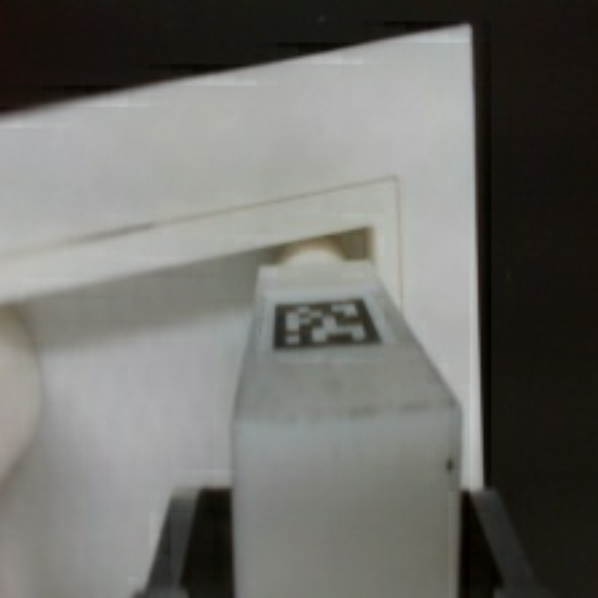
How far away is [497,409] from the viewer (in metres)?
0.152

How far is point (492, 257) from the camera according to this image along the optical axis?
5.75 inches

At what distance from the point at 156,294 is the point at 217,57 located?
0.167 ft

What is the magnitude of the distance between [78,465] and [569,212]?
18.2 cm

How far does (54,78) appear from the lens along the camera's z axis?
0.142 meters

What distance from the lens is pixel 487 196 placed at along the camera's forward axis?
0.144 meters

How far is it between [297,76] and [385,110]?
25 mm

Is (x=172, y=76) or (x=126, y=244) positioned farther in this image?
(x=172, y=76)

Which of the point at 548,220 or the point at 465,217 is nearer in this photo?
the point at 465,217

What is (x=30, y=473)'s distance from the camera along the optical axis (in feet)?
0.518

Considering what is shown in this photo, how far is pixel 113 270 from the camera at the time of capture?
12.1cm

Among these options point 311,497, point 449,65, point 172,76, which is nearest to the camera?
point 311,497

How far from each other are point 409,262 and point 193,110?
0.212 ft

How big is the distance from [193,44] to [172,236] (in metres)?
0.043

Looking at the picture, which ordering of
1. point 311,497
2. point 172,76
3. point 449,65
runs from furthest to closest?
point 172,76 → point 449,65 → point 311,497

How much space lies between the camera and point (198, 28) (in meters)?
0.140

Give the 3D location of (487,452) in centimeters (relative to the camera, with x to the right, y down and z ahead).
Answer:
(6.7, 3.2, 15.4)

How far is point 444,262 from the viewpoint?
0.119 metres

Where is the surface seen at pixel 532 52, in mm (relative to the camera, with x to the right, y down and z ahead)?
(75, -44, 138)

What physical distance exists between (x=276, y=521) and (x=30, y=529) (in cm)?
14.4

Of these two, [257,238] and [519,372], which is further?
[519,372]

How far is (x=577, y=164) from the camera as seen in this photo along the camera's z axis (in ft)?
0.466

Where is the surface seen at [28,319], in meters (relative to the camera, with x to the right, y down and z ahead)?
(-0.098, 0.005, 0.150)
